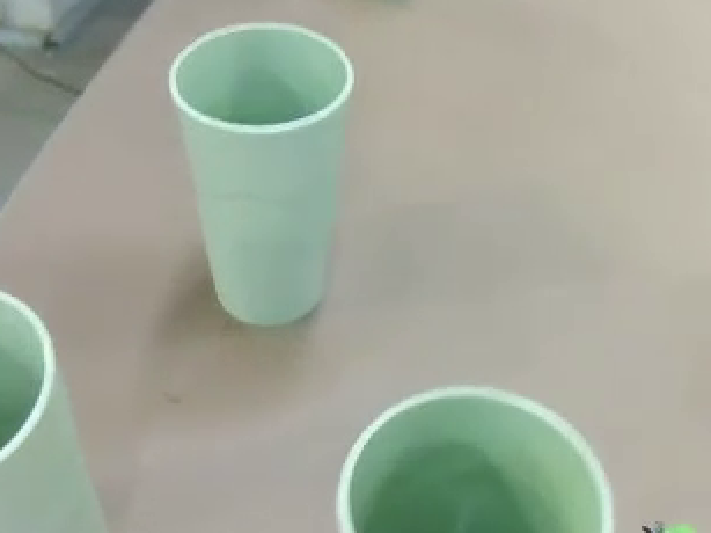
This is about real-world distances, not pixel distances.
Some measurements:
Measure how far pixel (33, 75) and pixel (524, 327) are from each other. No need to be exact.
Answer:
78 in
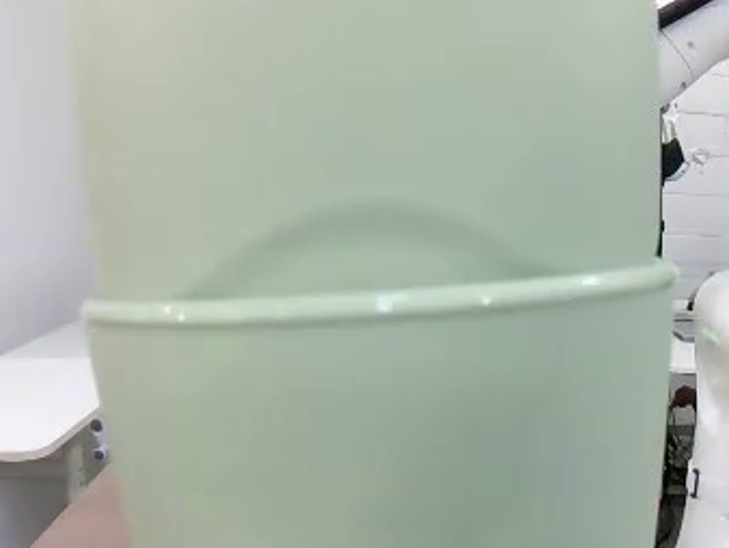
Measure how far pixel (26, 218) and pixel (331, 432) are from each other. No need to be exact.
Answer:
112 in
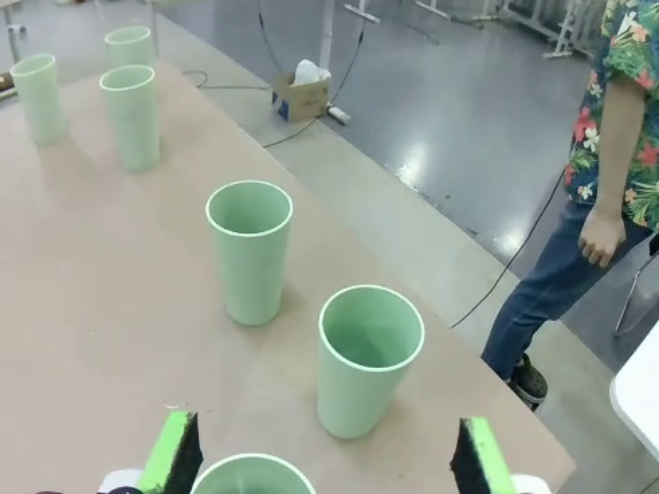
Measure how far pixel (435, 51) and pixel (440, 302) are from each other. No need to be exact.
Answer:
107 in
